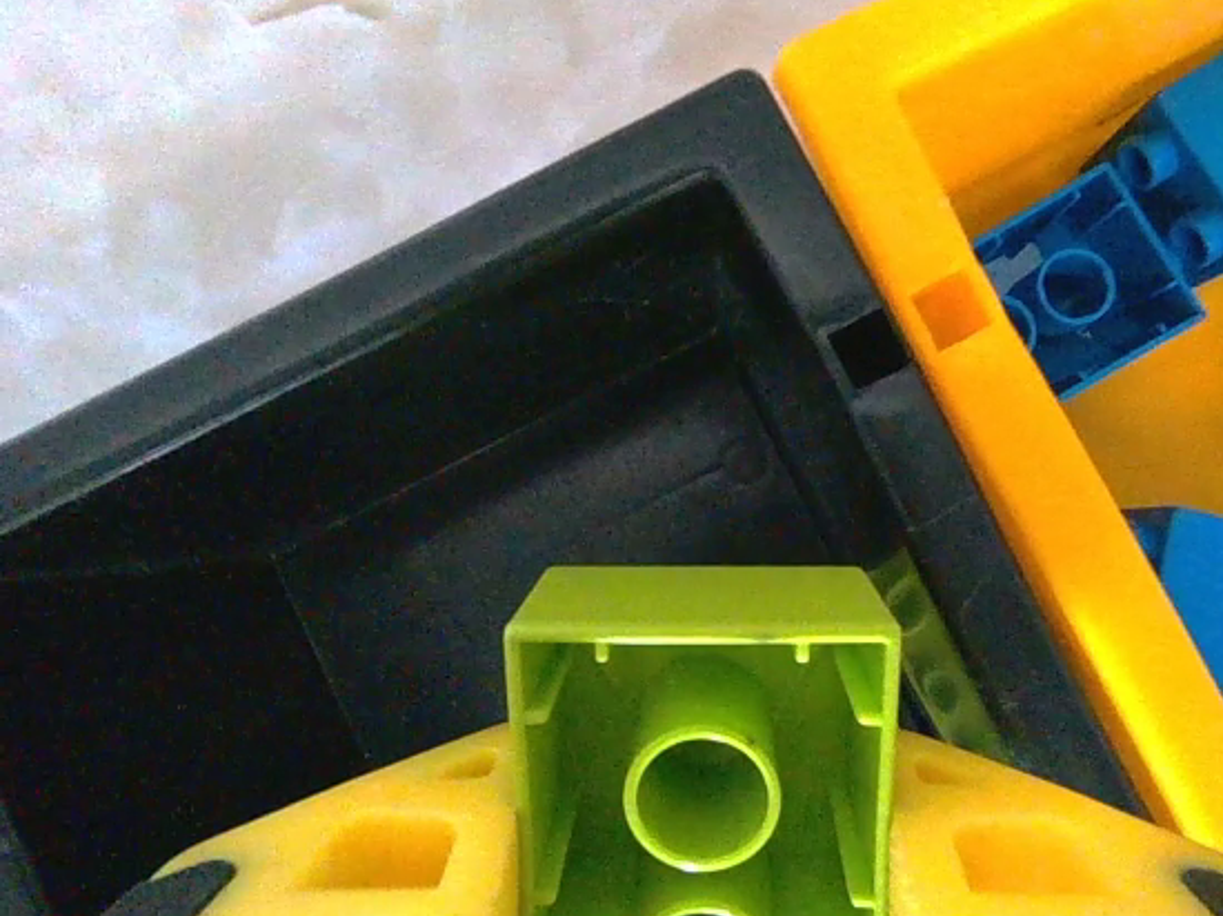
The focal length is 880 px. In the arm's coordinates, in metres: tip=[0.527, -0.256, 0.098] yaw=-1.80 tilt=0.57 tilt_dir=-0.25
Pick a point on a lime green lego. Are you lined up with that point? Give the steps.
Lime green lego: at (703, 712)
Going straight down, the gripper lands at: (704, 773)
Error right in the picture ≈ 0.000 m
Error up in the picture ≈ 0.010 m
Picture right, in the arm's axes = (cos(yaw), sin(yaw)) = (cos(-1.80), sin(-1.80)) = (-0.227, -0.974)
Picture up, in the arm's axes = (-sin(yaw), cos(yaw)) = (0.974, -0.227)
Move = error right × picture right + error up × picture up = 0.000 × (-0.227, -0.974) + 0.010 × (0.974, -0.227) = (0.010, -0.002) m
Goal = tip + move = (0.527, -0.256) + (0.010, -0.002) = (0.537, -0.258) m
Length of the move = √(0.010² + (-0.002)²) = 0.010 m
Lined up (within 0.02 m)? 0.010 < 0.02, so yes
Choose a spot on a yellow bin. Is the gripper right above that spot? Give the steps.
Yellow bin: at (957, 101)
Going straight down, the gripper lands at: (704, 773)
Error right in the picture ≈ 0.031 m
Error up in the picture ≈ 0.079 m
Picture right, in the arm's axes = (cos(yaw), sin(yaw)) = (cos(-1.80), sin(-1.80)) = (-0.227, -0.974)
Picture up, in the arm's axes = (-sin(yaw), cos(yaw)) = (0.974, -0.227)
Move = error right × picture right + error up × picture up = 0.031 × (-0.227, -0.974) + 0.079 × (0.974, -0.227) = (0.070, -0.048) m
Goal = tip + move = (0.527, -0.256) + (0.070, -0.048) = (0.597, -0.304) m
Length of the move = √(0.070² + (-0.048)²) = 0.085 m
Lined up (within 0.02 m)? 0.085 ≥ 0.02, so no
